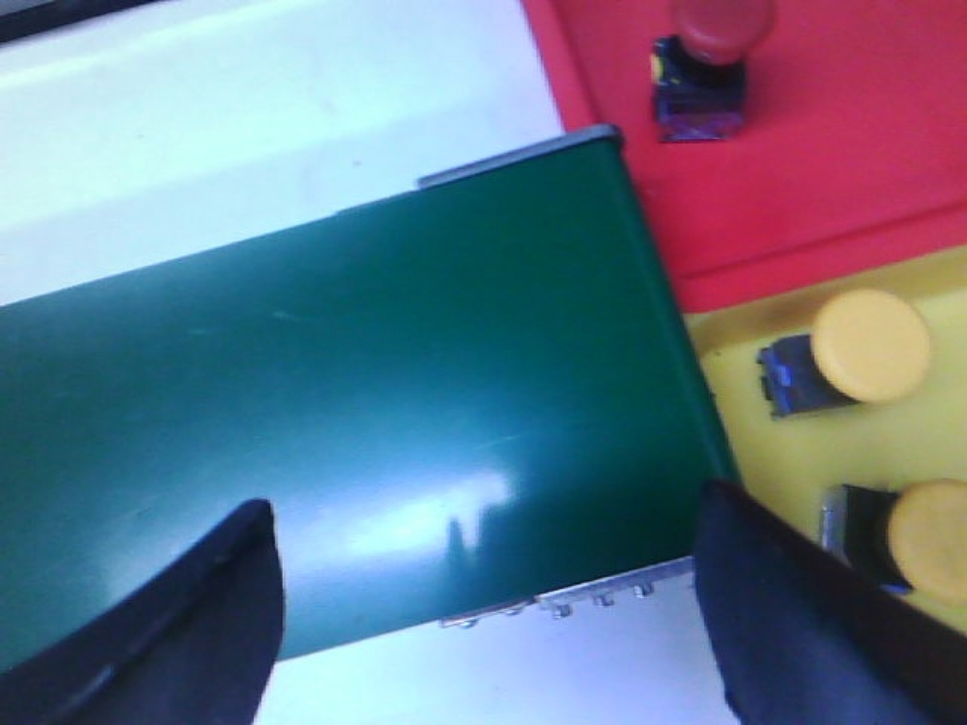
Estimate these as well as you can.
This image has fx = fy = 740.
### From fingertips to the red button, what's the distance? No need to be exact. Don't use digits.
twenty-three centimetres

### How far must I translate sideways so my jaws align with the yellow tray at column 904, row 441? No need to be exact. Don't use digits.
right by seventeen centimetres

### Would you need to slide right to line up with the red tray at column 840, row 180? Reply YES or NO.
YES

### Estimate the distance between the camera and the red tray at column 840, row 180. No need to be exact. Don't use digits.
thirty-four centimetres

